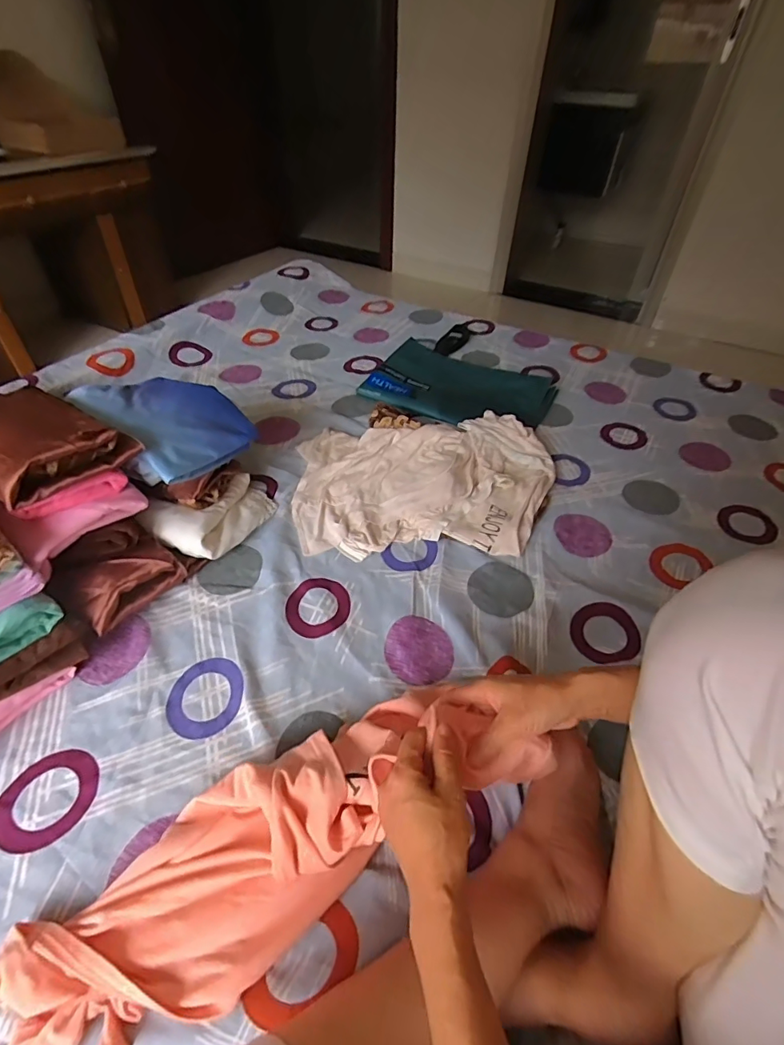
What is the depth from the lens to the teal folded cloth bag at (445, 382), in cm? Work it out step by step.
Opposite edges: (375, 369), (544, 417)
Actual span across the view ≈ 38.8 cm
Span in the image = √((544 − 375)² + (417 − 369)²) = 176 px
Focal length ≈ 480 px
Depth = focal length × actual span / span in the image = 480 × 38.8 / 176 = 105.8 cm
